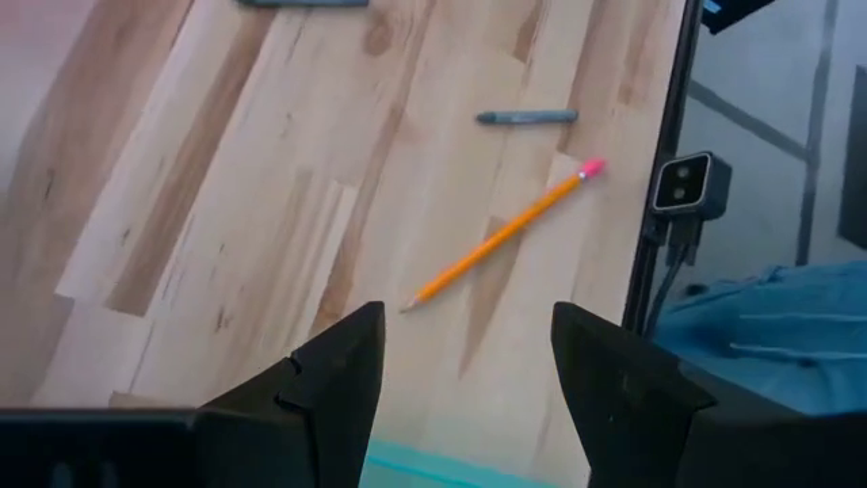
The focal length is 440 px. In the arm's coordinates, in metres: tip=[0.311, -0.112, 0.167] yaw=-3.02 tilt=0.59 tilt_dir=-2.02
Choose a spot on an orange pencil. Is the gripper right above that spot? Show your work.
Orange pencil: pixel (594, 164)
Where the gripper would land: (356, 316)
Gap right in the image ≈ 0.185 m
Gap up in the image ≈ 0.117 m
Image right, in the arm's axes = (cos(yaw), sin(yaw)) = (cos(-3.02), sin(-3.02)) = (-0.993, -0.121)
Image up, in the arm's axes = (-sin(yaw), cos(yaw)) = (0.121, -0.993)
Move = gap right * image right + gap up * image up = 0.185 * (-0.993, -0.121) + 0.117 * (0.121, -0.993) = (-0.170, -0.139) m
New position = tip + move = (0.311, -0.112) + (-0.170, -0.139) = (0.141, -0.251) m
Distance to move = sqrt((-0.170)^2 + (-0.139)^2) = 0.220 m
Lined up (within 0.02 m)? 0.220 >= 0.02, so no
